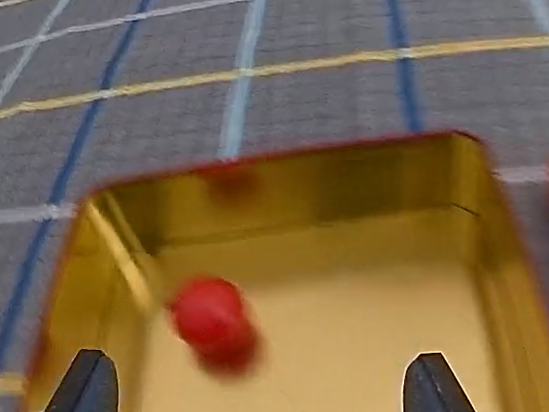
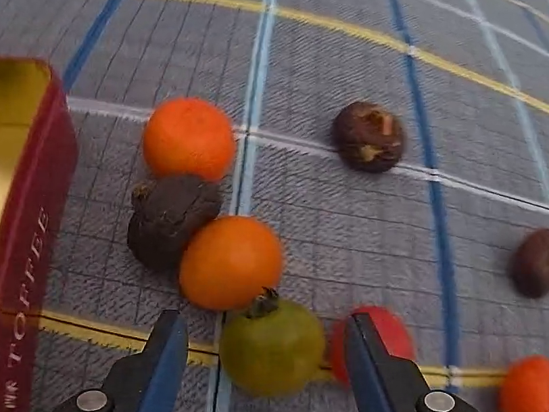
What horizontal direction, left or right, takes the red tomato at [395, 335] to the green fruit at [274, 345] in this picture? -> Left
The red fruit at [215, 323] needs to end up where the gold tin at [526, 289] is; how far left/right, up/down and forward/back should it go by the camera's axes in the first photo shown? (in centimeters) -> 10.8 cm to the right / 1.7 cm up / 4.0 cm back
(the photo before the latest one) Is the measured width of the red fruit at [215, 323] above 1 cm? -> Yep
